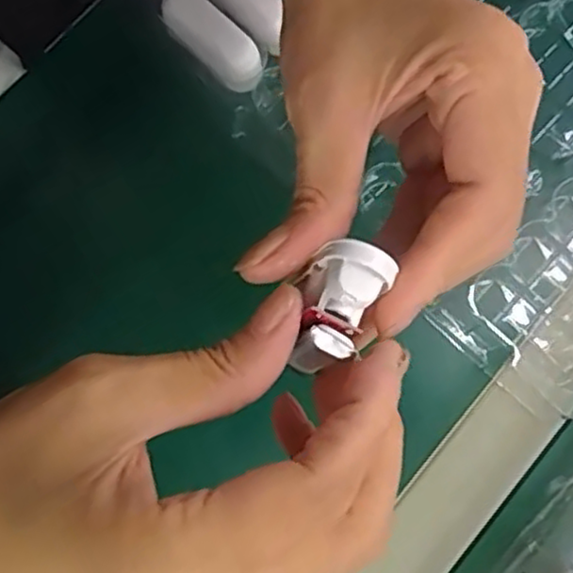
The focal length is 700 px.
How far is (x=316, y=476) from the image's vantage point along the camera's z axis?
0.518 feet

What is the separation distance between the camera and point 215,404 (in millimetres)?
179

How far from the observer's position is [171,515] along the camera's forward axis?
15.0cm

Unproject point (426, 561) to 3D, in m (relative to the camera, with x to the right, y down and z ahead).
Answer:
(0.070, 0.136, 0.357)

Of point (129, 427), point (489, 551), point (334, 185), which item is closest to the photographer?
point (129, 427)

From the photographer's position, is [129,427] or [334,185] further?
[334,185]

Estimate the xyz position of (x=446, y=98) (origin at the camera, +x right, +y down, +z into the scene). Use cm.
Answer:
(4.3, -5.0, 18.2)

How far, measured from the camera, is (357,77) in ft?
0.628

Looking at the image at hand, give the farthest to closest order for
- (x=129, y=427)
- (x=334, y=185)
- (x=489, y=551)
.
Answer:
(x=489, y=551)
(x=334, y=185)
(x=129, y=427)

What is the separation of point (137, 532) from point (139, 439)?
2.6 centimetres

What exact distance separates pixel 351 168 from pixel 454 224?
34 millimetres

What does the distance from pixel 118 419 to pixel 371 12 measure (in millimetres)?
130

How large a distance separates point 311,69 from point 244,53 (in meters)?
0.170

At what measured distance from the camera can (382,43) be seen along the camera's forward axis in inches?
7.47

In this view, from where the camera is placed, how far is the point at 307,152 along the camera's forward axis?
0.646 ft

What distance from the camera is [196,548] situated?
0.484ft

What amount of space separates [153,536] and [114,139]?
32.9 cm

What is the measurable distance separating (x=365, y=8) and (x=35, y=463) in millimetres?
148

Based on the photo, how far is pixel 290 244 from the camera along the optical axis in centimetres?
18.8

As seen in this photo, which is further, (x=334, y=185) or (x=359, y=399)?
(x=334, y=185)

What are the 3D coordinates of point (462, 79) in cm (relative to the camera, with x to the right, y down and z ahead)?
(4.6, -5.4, 17.7)

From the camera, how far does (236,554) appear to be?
15.0 cm
